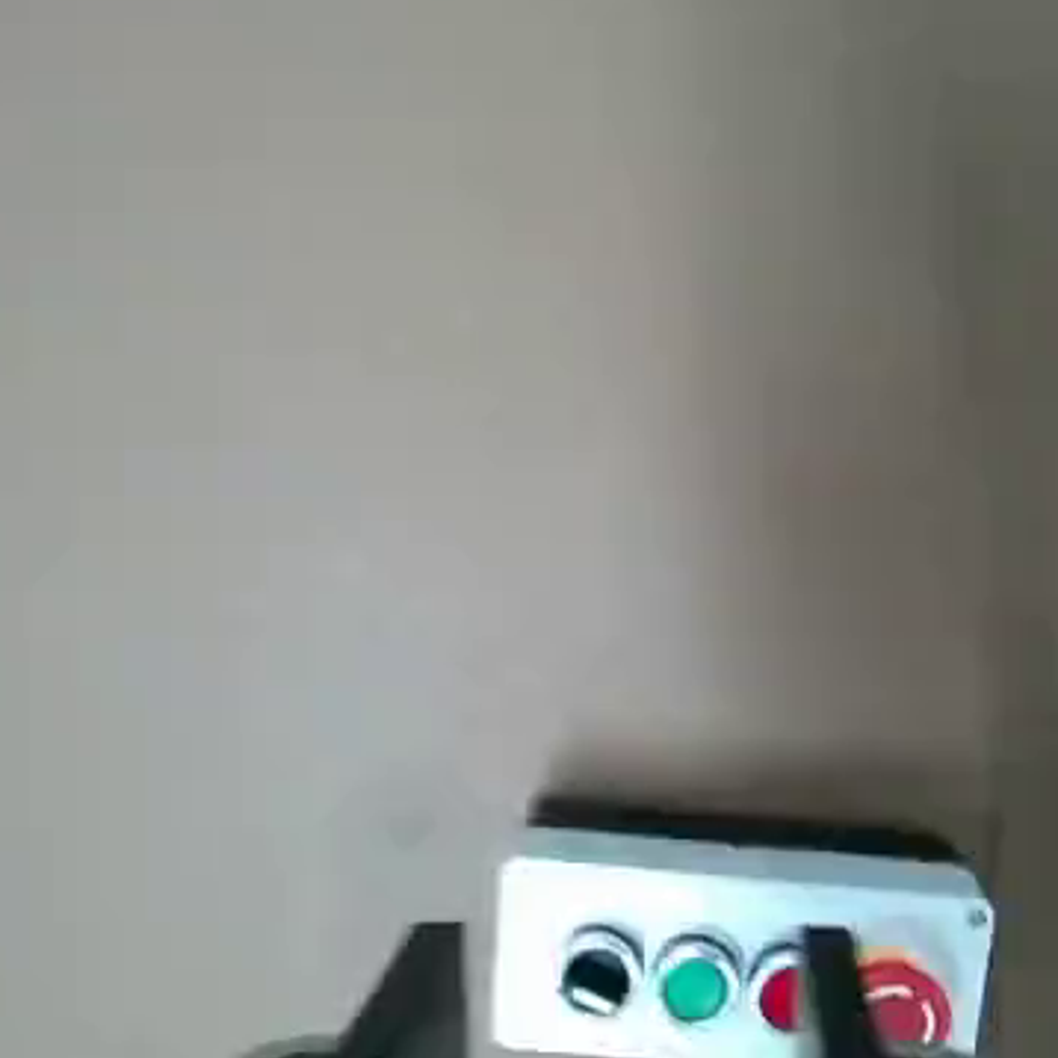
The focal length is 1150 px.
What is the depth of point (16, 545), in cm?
43.7
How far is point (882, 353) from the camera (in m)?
0.429
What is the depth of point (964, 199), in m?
0.420
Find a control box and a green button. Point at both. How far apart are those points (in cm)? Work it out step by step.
Control box: pixel (648, 923), depth ≈ 39.4 cm
Green button: pixel (695, 988), depth ≈ 38.7 cm
Difference across the image ≈ 2.6 cm
Depth difference = 39.4 - 38.7 = 0.7 cm
Total distance = sqrt(difference across the image^2 + depth difference^2) = sqrt(2.6^2 + 0.7^2) = 2.7 cm
